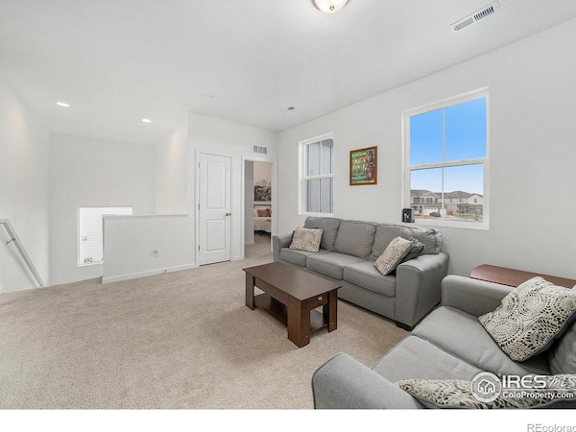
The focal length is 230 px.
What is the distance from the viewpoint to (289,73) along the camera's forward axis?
2837mm

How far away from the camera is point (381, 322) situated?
234 cm

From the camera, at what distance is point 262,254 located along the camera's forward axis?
5199mm

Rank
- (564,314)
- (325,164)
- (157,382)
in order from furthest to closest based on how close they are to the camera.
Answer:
(325,164)
(157,382)
(564,314)

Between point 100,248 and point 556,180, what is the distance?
323 inches

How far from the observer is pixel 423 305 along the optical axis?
2254 mm

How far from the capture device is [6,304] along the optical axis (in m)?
2.49

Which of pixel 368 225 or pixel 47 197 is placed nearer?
pixel 368 225

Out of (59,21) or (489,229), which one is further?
(489,229)

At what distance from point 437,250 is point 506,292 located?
122 centimetres

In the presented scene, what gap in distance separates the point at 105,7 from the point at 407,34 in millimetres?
2597

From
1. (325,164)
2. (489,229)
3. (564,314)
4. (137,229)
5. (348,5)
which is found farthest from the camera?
(325,164)

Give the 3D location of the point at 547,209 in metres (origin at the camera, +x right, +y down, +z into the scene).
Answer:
(2.38, -0.06, 2.22)

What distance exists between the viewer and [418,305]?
2157 millimetres

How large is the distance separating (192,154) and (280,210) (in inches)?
85.8

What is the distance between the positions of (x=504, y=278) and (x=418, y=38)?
2.33 m

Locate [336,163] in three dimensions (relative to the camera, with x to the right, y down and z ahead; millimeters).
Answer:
(829, -903, 4060)

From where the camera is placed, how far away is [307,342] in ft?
6.40

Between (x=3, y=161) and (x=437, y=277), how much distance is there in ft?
17.6

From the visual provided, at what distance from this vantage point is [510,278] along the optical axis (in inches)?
81.8

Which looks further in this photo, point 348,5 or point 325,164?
point 325,164

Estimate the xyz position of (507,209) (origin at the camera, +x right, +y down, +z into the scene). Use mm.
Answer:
(2220, -62, 2434)

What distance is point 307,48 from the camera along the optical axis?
7.77 feet
